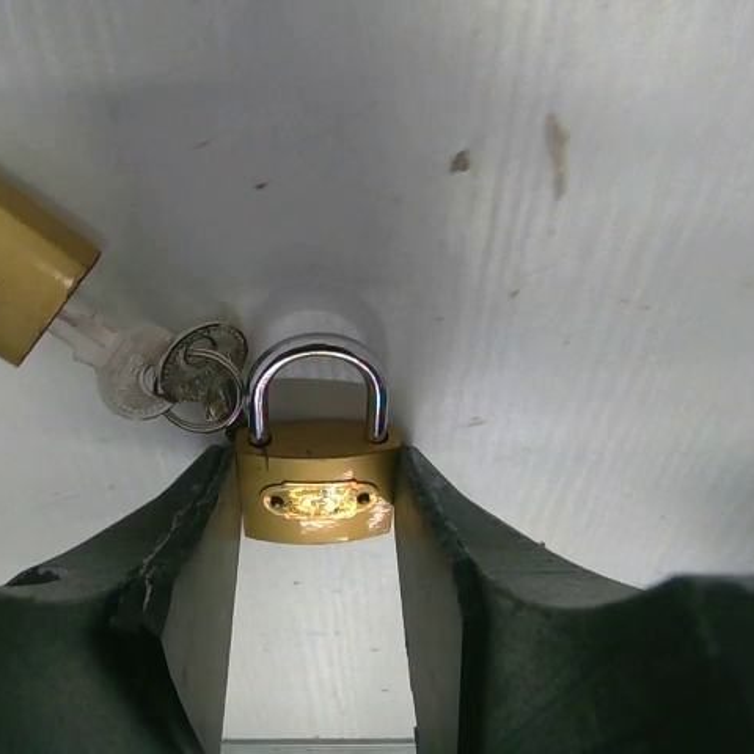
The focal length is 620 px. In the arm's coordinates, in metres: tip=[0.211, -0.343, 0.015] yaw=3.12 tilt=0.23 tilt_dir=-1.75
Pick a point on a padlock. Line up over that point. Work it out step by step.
Padlock: pixel (316, 479)
Where the gripper would land: (320, 457)
Offset right in the image ≈ -0.001 m
Offset up in the image ≈ 0.006 m, ignoring height (the point only appears below the landing spot because of the viewpoint)
Image right, in the arm's axes = (cos(yaw), sin(yaw)) = (cos(3.12), sin(3.12)) = (-1.000, 0.022)
Image up, in the arm's axes = (-sin(yaw), cos(yaw)) = (-0.022, -1.000)
Move = offset right × image right + offset up × image up = -0.001 × (-1.000, 0.022) + 0.006 × (-0.022, -1.000) = (0.001, -0.006) m
New position = tip + move = (0.211, -0.343) + (0.001, -0.006) = (0.212, -0.349) m
Length of the move = √(0.001² + (-0.006)²) = 0.006 m
Lined up to begin with (within 0.02 m)? 0.006 < 0.02, so yes
